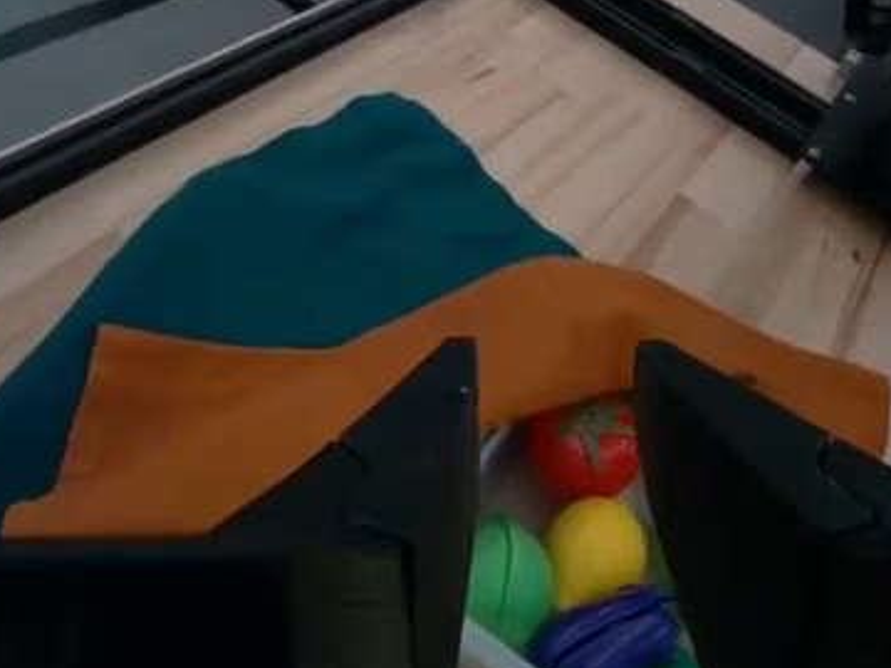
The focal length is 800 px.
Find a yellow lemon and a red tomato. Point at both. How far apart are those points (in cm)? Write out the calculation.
Yellow lemon: pixel (597, 535), depth ≈ 33.4 cm
Red tomato: pixel (582, 434), depth ≈ 35.7 cm
Gap across the image ≈ 3.8 cm
Depth gap = 35.7 - 33.4 = 2.3 cm
Distance = sqrt(gap across the image^2 + depth gap^2) = sqrt(3.8^2 + 2.3^2) = 4.4 cm
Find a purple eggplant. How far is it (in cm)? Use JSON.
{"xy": [610, 642], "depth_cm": 29.6}
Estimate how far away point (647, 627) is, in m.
0.30
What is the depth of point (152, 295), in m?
0.38
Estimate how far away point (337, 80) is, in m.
0.54
